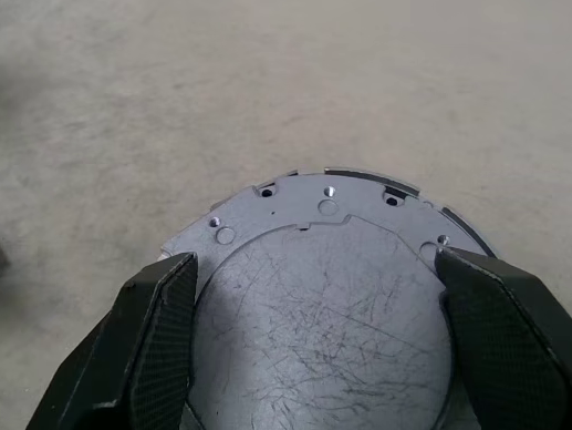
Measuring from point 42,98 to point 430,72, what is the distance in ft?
0.547

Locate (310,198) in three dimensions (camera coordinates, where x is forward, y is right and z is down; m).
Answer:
(0.112, 0.006, -0.004)

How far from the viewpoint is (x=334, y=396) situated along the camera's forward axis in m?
0.087

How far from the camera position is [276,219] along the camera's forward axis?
11.0 centimetres

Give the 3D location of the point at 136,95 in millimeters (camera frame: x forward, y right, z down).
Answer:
(184, -64, -51)

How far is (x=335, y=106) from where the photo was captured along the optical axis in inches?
7.04

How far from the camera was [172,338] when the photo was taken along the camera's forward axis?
0.078m

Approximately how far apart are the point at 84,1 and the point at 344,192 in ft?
0.641

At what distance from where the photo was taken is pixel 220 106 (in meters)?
0.180

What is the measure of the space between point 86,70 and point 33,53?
1.25 inches

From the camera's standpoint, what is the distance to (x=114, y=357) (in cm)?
6.1

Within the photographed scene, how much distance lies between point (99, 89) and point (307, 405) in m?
0.162

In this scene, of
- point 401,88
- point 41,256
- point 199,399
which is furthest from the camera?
point 401,88

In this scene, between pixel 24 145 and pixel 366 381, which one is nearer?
pixel 366 381

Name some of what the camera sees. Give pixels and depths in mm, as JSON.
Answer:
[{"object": "lid", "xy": [331, 317], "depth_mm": 95}]

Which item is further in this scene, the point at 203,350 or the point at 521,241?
the point at 521,241

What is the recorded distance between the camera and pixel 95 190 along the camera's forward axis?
0.157 metres

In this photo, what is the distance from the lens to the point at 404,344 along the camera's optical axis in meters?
0.092
